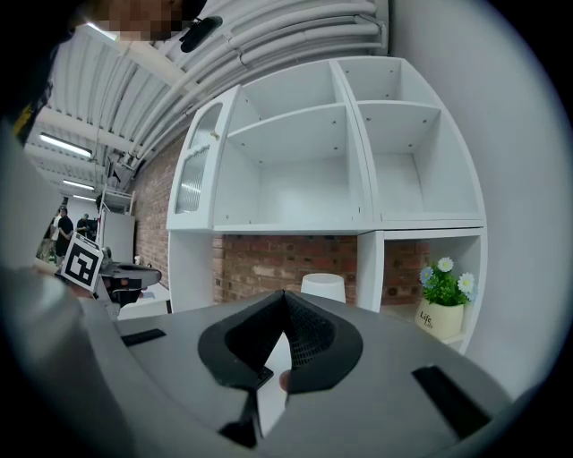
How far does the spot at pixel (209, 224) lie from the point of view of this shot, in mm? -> 352 mm
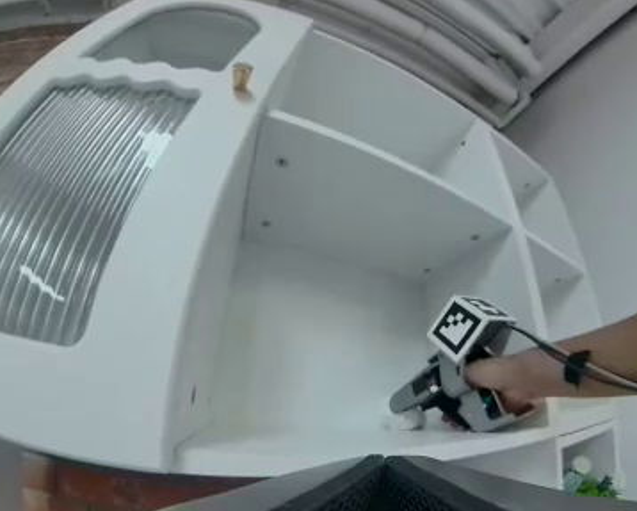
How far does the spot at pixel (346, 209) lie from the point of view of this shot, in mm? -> 397 mm
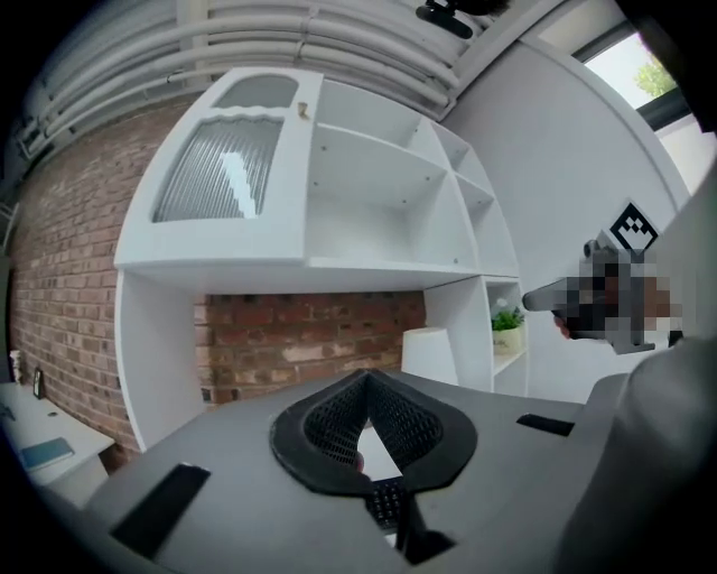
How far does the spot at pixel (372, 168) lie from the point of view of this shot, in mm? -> 414 mm
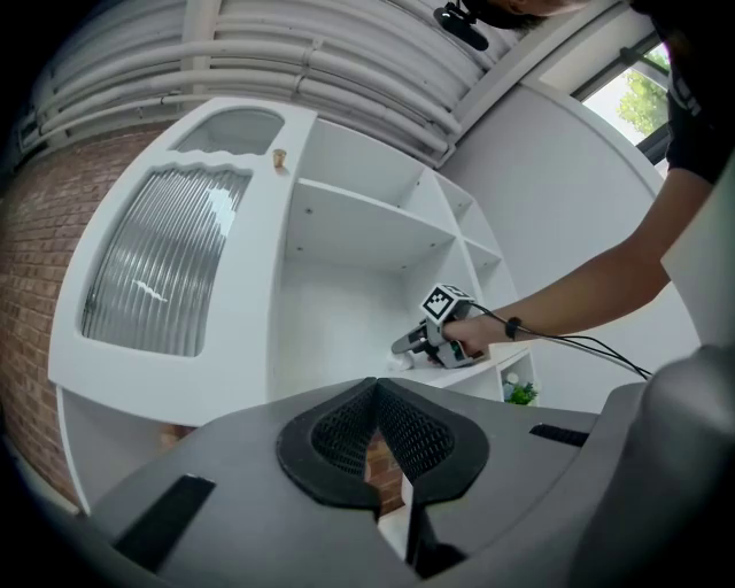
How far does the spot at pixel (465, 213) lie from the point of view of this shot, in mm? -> 685 mm
